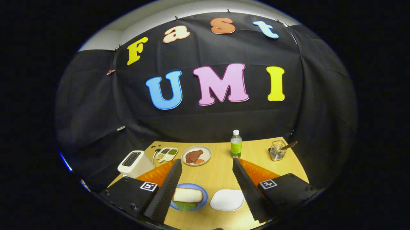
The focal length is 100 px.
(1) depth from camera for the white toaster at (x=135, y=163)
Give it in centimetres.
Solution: 39.5 centimetres
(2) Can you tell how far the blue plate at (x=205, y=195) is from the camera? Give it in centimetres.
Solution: 35.0 centimetres
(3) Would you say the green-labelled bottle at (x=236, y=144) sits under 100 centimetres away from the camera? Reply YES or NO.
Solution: YES
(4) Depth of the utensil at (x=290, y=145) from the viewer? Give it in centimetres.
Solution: 37.8 centimetres
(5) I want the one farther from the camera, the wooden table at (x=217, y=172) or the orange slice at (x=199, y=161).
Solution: the orange slice
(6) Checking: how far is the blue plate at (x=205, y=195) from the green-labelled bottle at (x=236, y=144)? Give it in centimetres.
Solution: 34.0 centimetres
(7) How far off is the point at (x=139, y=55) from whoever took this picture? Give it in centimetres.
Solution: 64.5 centimetres
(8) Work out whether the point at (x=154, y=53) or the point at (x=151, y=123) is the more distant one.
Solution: the point at (x=151, y=123)
